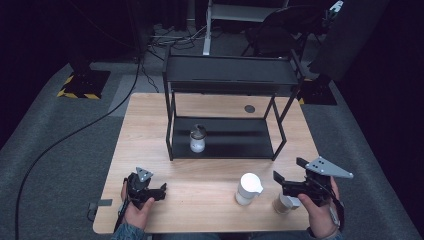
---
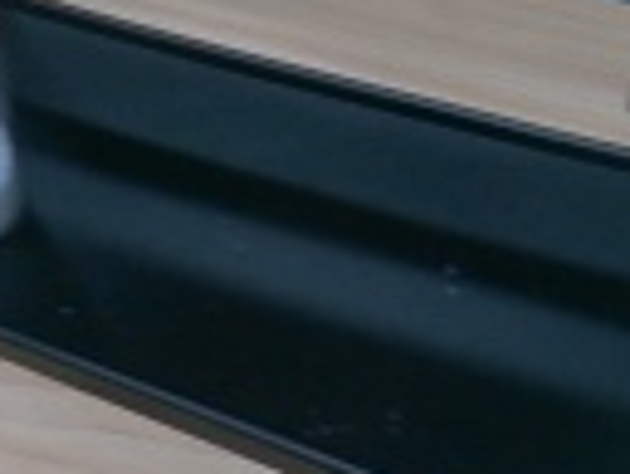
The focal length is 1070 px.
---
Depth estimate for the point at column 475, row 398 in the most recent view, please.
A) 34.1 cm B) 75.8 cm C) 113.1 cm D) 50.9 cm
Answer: A
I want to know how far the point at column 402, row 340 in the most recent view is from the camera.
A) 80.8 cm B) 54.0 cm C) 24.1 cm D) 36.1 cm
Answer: D
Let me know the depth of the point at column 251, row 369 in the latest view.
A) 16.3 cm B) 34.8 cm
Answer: B
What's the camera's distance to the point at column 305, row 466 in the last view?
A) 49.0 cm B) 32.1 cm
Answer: B
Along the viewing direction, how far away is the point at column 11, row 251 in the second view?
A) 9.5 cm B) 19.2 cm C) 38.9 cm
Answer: C
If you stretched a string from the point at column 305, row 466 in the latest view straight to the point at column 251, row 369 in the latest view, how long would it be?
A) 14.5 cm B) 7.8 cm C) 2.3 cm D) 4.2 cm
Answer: D
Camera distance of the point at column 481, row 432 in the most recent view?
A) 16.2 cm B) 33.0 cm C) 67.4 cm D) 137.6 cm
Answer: B
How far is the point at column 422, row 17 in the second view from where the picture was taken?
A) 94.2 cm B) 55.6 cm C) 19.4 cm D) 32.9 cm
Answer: B
